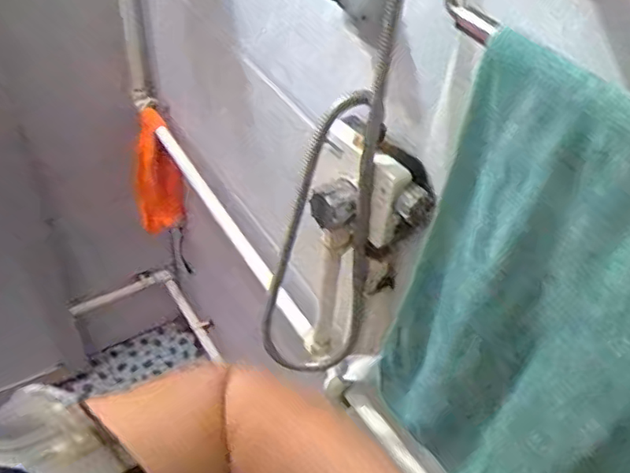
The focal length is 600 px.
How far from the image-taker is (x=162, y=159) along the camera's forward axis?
55.41 inches

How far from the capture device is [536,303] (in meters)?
0.388

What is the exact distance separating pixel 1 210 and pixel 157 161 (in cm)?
45.0

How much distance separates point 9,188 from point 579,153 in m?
1.451

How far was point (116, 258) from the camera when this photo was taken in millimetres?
1716

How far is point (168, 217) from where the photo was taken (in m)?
1.610

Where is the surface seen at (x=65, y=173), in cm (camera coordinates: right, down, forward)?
(-61.5, -15.4, 148.1)

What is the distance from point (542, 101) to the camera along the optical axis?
1.093ft

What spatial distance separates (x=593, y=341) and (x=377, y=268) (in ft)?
1.246

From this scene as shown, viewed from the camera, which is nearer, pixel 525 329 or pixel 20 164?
pixel 525 329

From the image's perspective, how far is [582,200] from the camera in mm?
329

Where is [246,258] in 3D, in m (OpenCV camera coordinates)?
(-0.180, 0.059, 1.590)

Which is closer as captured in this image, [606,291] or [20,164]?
[606,291]

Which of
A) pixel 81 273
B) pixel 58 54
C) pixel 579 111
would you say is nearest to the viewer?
pixel 579 111

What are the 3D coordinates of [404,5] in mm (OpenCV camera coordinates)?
(79, -205, 533)

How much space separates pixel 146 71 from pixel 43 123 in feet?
0.890

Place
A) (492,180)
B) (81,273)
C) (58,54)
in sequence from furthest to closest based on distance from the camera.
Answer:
1. (81,273)
2. (58,54)
3. (492,180)

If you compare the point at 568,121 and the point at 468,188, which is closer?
the point at 568,121

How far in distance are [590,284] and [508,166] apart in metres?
0.083

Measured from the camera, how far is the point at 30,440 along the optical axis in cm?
24.1

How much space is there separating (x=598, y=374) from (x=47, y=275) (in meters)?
1.620

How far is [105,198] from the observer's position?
5.115 ft

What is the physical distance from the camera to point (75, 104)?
134.4 centimetres
